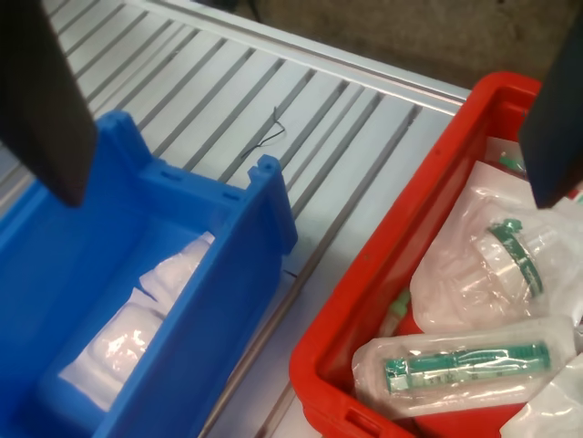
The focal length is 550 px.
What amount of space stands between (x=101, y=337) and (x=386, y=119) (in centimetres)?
31.7

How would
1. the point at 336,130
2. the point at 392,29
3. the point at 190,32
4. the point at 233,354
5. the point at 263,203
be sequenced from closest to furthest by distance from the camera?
the point at 263,203
the point at 233,354
the point at 336,130
the point at 190,32
the point at 392,29

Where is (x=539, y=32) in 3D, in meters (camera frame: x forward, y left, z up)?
(1.773, -0.783, 0.571)

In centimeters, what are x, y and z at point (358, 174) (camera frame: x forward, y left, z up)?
(50.0, -6.0, 3.5)

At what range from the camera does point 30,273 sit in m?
0.390

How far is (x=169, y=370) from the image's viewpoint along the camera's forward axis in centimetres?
32.1

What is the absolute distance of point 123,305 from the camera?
44.8 cm

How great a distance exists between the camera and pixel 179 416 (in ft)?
1.165

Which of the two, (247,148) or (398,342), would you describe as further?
(247,148)

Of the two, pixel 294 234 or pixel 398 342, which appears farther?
pixel 294 234

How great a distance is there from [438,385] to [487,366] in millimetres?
33

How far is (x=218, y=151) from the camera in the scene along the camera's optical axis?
539 mm

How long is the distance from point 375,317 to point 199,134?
0.882 ft

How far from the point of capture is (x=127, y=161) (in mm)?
439

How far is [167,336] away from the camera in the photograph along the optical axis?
11.86 inches

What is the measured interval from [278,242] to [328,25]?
6.181 feet

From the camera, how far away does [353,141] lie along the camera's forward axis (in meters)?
0.522
